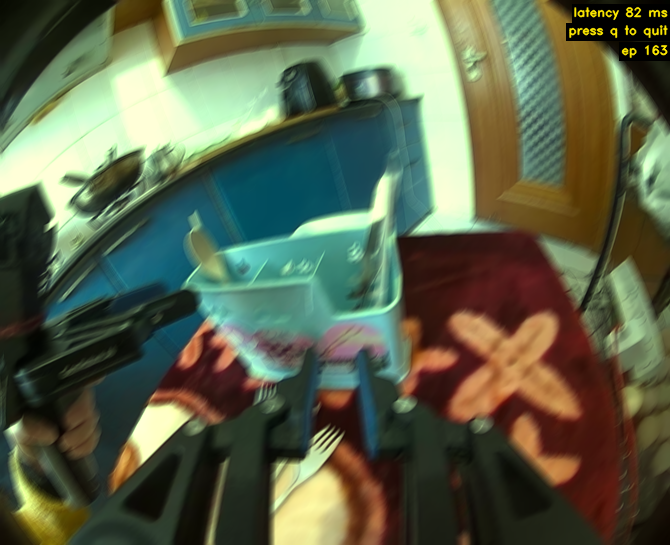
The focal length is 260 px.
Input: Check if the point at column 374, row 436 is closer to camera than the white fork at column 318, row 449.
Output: Yes
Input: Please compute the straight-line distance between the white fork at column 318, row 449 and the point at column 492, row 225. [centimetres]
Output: 155.9 centimetres
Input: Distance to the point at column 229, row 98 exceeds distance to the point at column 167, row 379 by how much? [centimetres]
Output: 61.7 centimetres
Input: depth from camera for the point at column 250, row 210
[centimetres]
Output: 75.2 centimetres
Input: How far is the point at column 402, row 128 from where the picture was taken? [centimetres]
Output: 111.9 centimetres
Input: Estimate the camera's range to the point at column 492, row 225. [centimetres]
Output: 130.3 centimetres
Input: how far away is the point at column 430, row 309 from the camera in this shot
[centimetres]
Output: 29.7 centimetres
